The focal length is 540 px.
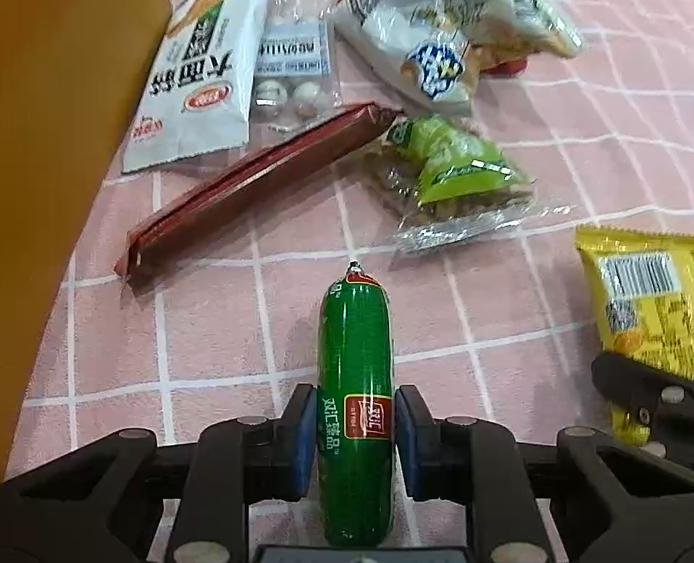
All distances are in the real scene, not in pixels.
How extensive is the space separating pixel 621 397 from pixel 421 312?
81 mm

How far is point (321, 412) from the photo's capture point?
14.6cm

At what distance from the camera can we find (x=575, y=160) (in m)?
0.25

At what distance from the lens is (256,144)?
226mm

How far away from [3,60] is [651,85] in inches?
13.29

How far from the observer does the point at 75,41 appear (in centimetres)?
15.4

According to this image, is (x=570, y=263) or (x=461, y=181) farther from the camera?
(x=570, y=263)

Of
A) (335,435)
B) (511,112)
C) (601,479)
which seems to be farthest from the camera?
(511,112)

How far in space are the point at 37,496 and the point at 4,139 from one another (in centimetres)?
10.6

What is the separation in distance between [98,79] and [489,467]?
0.19 meters

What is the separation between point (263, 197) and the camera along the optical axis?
19.2cm

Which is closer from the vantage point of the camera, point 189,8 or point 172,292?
point 172,292

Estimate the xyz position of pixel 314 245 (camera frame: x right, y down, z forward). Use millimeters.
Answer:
(-13, -14, 209)

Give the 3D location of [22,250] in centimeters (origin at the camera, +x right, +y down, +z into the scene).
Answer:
(-10.6, -1.0, 15.4)

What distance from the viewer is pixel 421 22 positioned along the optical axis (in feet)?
0.71

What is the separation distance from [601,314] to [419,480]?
11.8cm

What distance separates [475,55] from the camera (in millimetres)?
226

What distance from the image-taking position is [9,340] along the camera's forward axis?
0.504 ft

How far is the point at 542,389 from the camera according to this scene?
197 mm

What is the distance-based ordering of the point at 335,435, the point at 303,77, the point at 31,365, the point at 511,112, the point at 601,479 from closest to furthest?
the point at 601,479 → the point at 335,435 → the point at 31,365 → the point at 303,77 → the point at 511,112

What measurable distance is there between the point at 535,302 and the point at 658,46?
0.24 metres

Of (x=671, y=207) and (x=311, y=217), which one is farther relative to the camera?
(x=671, y=207)

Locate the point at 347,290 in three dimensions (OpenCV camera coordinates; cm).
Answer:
(0.0, 0.3, 15.9)
